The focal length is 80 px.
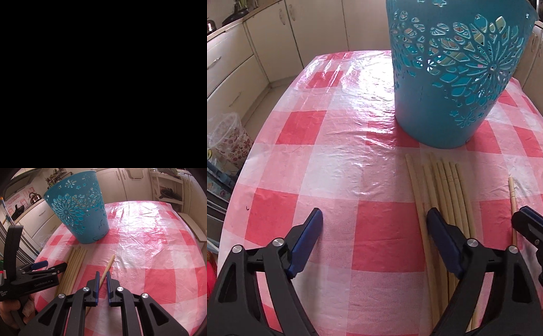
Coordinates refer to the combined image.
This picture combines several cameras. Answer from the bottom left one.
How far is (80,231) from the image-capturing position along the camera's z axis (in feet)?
0.541

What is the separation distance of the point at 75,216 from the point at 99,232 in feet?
0.224

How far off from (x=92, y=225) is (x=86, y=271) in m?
0.095

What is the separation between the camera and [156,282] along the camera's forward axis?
95 millimetres

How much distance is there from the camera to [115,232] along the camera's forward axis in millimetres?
195

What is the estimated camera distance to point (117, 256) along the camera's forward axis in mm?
149

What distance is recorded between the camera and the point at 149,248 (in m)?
0.135

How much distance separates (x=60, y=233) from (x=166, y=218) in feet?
1.333

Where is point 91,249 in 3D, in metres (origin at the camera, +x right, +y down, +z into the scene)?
(-0.027, -0.011, 0.182)

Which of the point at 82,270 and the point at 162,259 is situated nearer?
the point at 162,259

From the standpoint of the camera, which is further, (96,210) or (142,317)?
(96,210)

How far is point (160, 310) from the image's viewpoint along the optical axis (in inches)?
1.59

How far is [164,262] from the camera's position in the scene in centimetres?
10.7

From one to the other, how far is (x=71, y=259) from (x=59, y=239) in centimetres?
14.2

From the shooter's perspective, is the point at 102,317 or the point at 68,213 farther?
the point at 68,213

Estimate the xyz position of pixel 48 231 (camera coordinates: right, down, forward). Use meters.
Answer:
(-0.856, -0.363, 0.982)

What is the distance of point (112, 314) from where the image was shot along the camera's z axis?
88mm
